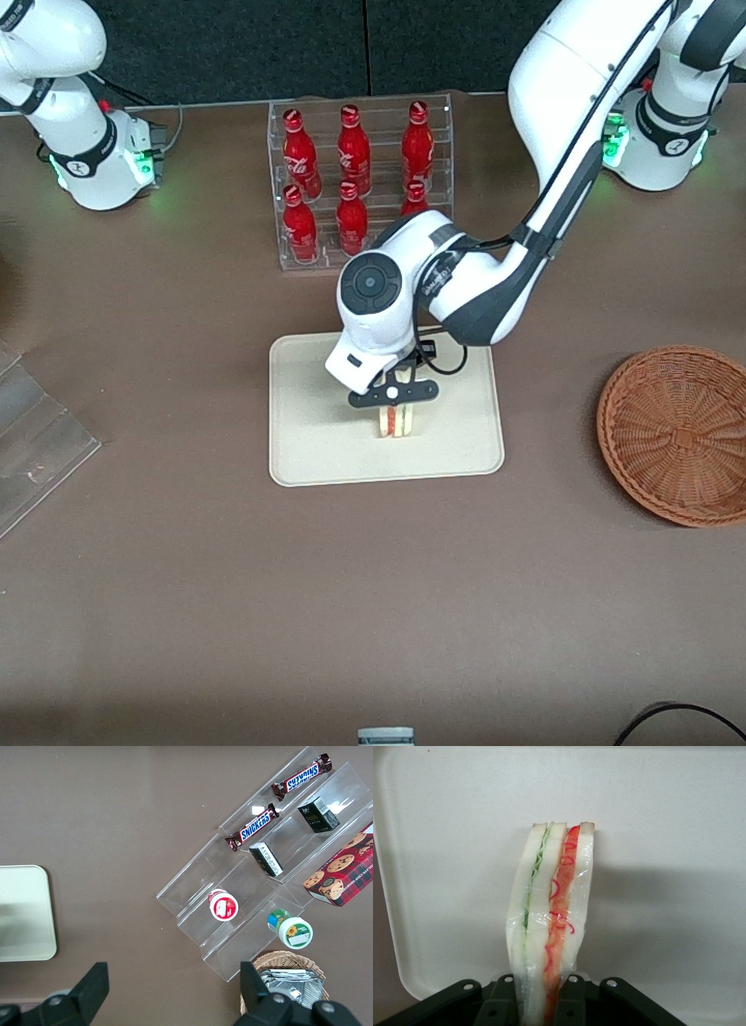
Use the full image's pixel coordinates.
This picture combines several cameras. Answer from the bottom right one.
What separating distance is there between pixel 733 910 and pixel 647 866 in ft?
0.293

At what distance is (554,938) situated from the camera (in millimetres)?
121

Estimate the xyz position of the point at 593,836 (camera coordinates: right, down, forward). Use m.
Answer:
(0.023, -0.038, 0.163)

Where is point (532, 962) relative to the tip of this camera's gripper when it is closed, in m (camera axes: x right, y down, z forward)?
(-0.002, -0.015, -0.048)

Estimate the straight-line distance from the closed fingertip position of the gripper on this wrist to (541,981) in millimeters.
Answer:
52

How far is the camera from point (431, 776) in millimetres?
195

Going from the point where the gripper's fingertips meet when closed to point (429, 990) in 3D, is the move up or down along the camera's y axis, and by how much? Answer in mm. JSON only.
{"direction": "down", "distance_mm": 63}

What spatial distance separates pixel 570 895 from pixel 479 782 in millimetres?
135

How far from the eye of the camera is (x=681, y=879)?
200 millimetres

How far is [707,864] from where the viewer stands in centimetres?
19.4

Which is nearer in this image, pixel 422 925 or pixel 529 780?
pixel 529 780

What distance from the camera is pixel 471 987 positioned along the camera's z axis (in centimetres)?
11.1

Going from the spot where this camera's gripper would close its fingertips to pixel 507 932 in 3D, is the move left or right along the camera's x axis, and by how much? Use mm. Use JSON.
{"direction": "left", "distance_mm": 18}

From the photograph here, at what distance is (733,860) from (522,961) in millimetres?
193

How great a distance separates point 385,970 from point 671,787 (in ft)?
1.131

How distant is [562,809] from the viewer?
0.193m

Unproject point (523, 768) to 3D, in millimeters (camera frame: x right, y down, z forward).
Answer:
(-31, -100, 187)

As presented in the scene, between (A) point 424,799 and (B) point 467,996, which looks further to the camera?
(A) point 424,799

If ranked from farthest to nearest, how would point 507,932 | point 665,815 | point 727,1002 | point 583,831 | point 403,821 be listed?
point 727,1002
point 403,821
point 665,815
point 583,831
point 507,932

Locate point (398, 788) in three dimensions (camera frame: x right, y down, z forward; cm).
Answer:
(-14.5, -8.9, 20.0)

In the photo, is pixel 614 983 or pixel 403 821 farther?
pixel 403 821

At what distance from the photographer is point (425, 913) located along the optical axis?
23.1 cm

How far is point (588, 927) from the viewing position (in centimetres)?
21.9

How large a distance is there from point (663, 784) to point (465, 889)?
0.655ft

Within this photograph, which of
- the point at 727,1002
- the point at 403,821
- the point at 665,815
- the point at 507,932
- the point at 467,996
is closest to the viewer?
the point at 467,996

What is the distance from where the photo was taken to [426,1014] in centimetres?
9.1

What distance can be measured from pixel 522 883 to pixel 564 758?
113mm
